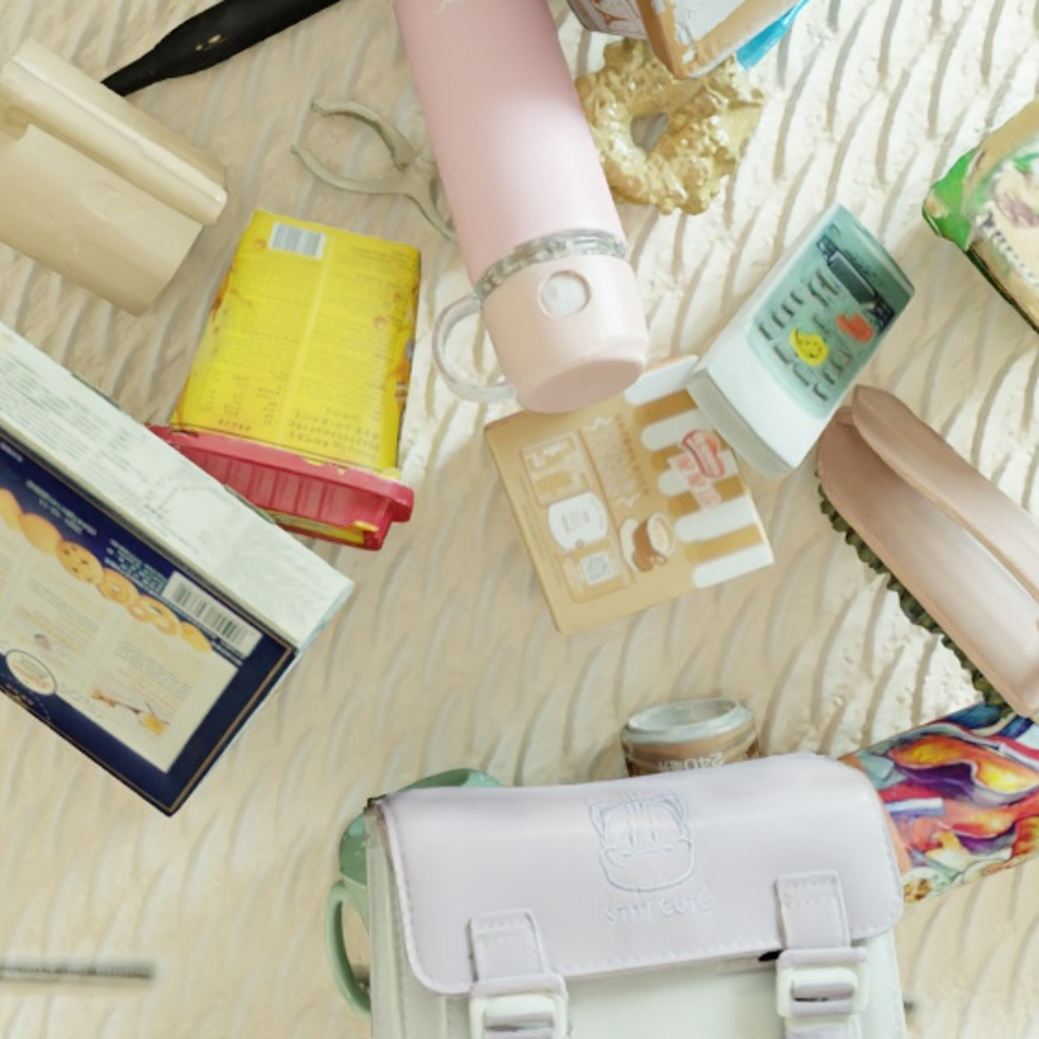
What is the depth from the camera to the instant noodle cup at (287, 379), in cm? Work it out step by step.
Edge pixels: (287, 218), (289, 531)
True size parallel to the image plane ≈ 13.6 cm
Size in the image = √((289 - 287)² + (531 - 218)²) = 313 px
Focal length ≈ 1700 px
Distance = focal length · true size / size in the image = 1700 · 13.6 / 313 = 73.9 cm
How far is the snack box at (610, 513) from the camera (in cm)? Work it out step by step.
Edge pixels: (523, 544), (742, 465)
True size parallel to the image plane ≈ 10.0 cm
Size in the image = √((742 - 523)² + (544 - 465)²) = 233 px
Distance = focal length · true size / size in the image = 1700 · 10.0 / 233 = 73.0 cm
